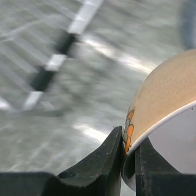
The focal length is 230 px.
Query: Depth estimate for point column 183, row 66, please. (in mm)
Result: 109 mm
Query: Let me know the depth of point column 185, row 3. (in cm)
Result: 29.5 cm
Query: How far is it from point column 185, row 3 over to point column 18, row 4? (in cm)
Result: 28.0 cm
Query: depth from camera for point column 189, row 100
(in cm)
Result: 8.8 cm
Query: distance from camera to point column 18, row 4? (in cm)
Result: 41.5 cm
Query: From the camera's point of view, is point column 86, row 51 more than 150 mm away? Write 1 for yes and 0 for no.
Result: 1
